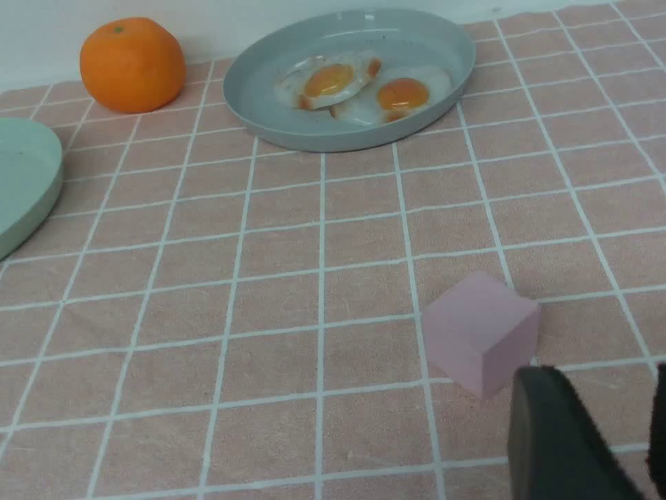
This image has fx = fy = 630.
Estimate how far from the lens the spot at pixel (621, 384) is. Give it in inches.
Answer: About 10.2 inches.
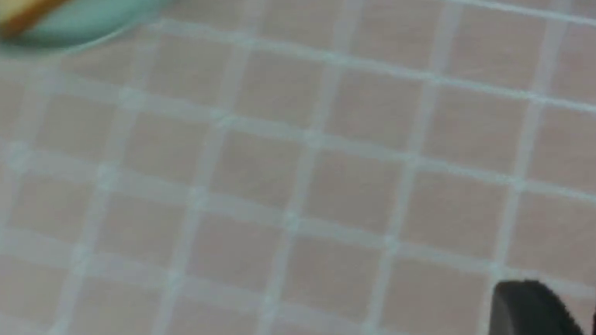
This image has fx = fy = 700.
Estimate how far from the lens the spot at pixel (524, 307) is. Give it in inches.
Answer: About 3.9 inches.
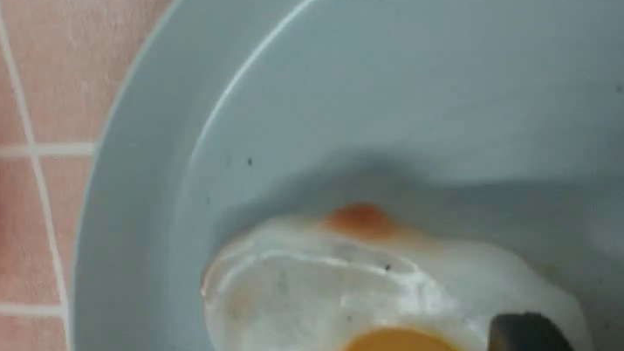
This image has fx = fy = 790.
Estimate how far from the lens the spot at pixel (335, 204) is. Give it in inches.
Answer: About 6.1 inches.
